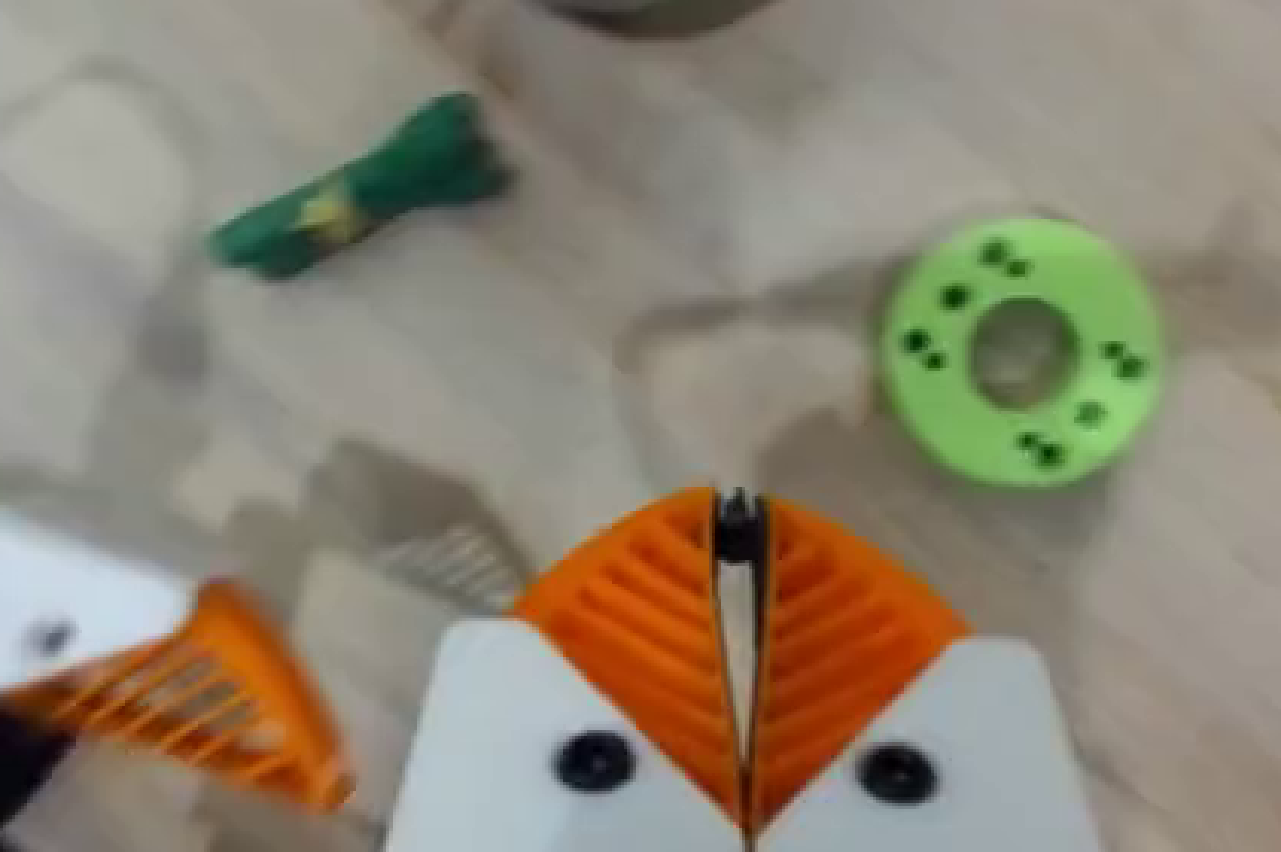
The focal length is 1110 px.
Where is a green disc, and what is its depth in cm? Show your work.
Pixel: (1017, 260)
Edge pixels: (880, 352), (1163, 352)
Span in the image = 1163 − 880 = 283 px
Actual span ≈ 9.0 cm
Distance = focal length × actual span / span in the image = 1110 × 9.0 / 283 = 35.3 cm
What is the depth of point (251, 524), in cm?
41.3
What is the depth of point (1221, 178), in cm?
36.6
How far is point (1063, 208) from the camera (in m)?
0.372
